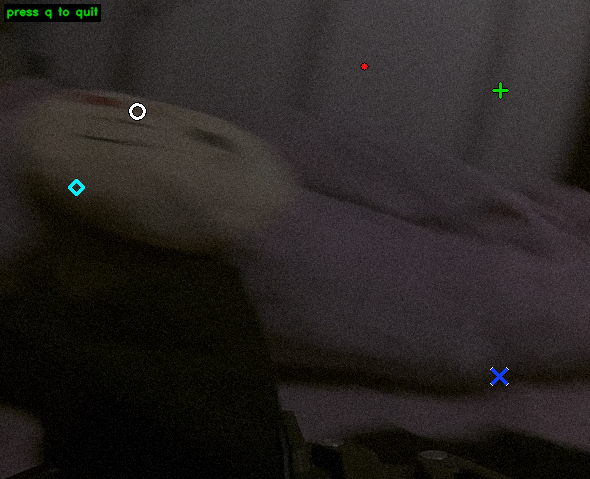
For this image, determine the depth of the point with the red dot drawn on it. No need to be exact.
The depth is 189 cm.
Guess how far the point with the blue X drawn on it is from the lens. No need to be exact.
Approximately 55 cm.
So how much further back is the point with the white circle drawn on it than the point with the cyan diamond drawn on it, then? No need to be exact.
The gap is 11 cm.
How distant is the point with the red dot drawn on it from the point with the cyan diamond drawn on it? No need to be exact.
Looks like 172 cm.
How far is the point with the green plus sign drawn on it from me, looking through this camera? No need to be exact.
191 cm or so.
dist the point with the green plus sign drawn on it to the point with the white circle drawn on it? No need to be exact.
Just about 186 cm.
